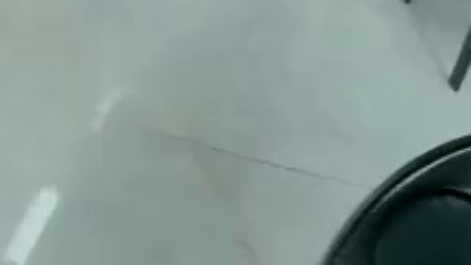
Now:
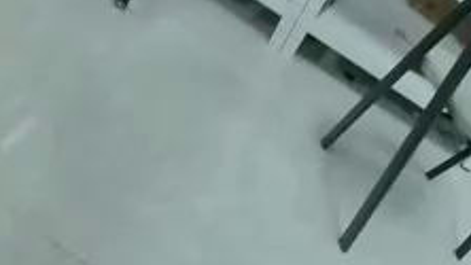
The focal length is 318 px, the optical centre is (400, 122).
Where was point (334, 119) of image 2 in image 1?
out of view
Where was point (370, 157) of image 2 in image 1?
[454, 6]
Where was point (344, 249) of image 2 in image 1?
[455, 88]
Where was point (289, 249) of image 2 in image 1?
[402, 94]
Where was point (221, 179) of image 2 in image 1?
[312, 42]
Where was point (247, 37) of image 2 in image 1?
out of view
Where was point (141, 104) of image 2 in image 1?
out of view
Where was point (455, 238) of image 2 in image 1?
out of view
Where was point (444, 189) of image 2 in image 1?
out of view
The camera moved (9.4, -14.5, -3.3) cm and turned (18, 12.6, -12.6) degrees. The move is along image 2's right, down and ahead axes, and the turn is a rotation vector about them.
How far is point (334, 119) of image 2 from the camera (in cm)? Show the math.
In image 1: out of view, so can't triangulate
Estimated depth ≈ 109.6 cm
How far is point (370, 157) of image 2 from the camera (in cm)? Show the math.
In image 1: (454, 6)
Lens distortion: too large to triangulate
Estimated depth ≈ 106.2 cm
